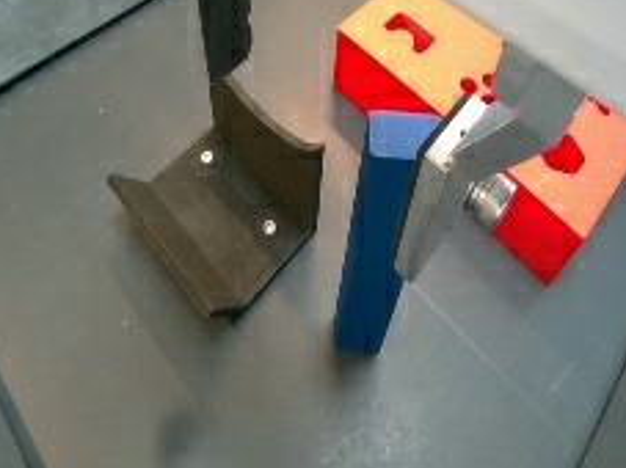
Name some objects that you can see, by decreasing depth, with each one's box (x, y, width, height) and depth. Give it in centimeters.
1. black metal bracket: [108, 80, 215, 237]; 34.6 cm
2. blue rectangular block: [334, 110, 104, 245]; 24.5 cm

